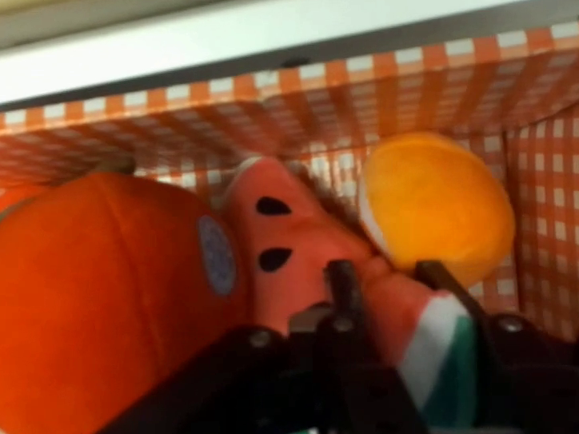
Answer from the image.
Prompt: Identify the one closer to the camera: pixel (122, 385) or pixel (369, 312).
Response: Pixel (122, 385).

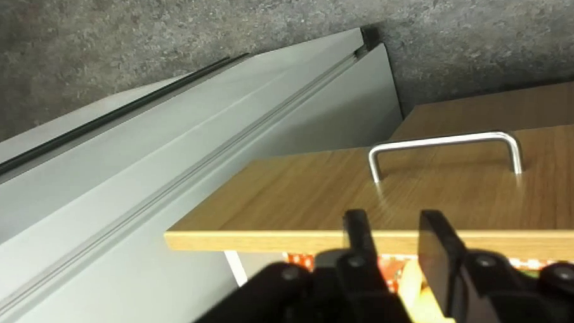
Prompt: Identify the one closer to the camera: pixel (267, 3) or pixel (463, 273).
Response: Pixel (463, 273).

